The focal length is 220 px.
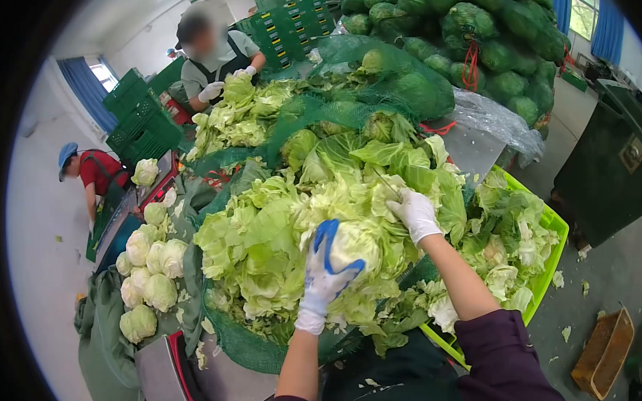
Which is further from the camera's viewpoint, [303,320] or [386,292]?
[386,292]

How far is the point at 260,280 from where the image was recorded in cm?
52.6

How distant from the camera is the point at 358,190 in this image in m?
0.50

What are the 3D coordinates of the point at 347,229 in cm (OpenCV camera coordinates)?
(5.0, 5.3, 41.4)

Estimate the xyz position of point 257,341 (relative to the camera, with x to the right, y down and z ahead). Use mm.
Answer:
(-158, 316, 426)

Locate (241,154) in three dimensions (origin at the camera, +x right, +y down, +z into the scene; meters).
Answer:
(-0.296, -0.174, 0.786)

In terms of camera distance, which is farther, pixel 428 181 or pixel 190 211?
pixel 190 211

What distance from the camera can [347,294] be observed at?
47.1 centimetres

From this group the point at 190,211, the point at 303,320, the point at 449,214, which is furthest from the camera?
the point at 190,211

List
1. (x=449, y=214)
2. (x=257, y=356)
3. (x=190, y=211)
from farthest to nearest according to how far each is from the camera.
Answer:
(x=190, y=211), (x=449, y=214), (x=257, y=356)

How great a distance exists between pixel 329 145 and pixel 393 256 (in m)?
0.35

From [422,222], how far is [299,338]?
0.32 m

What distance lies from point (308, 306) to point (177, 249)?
1.648ft

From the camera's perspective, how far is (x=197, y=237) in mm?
556

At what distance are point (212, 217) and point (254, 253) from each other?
0.17 meters

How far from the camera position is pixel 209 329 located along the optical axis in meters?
0.54

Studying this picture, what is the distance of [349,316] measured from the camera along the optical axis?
1.409 ft

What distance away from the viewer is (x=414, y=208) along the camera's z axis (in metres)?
0.42

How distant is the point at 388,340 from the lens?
458 mm

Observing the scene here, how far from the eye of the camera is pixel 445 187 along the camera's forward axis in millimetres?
510

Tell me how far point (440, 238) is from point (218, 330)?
0.53m

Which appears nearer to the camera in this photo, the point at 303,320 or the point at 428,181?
the point at 303,320

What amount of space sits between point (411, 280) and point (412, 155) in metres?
0.37
